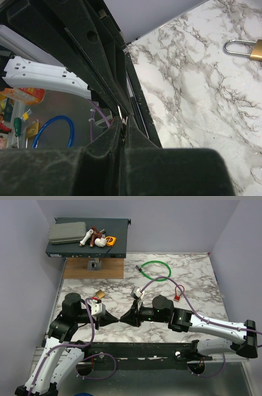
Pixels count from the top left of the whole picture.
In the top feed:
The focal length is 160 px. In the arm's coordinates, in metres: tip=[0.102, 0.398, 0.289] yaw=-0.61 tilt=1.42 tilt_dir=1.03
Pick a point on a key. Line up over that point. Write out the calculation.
Key: pixel (119, 112)
Going straight down, the gripper lands at: (178, 163)
Gap right in the image ≈ -0.005 m
Gap up in the image ≈ 0.007 m
Image right, in the arm's axes = (cos(yaw), sin(yaw)) = (cos(-0.61), sin(-0.61)) = (0.820, -0.573)
Image up, in the arm's axes = (-sin(yaw), cos(yaw)) = (0.573, 0.820)
Move = gap right * image right + gap up * image up = -0.005 * (0.820, -0.573) + 0.007 * (0.573, 0.820) = (0.000, 0.009) m
New position = tip + move = (0.102, 0.398) + (0.000, 0.009) = (0.102, 0.407) m
Distance to move = sqrt(0.000^2 + 0.009^2) = 0.009 m
Already lined up (within 0.02 m)? 0.009 < 0.02, so yes
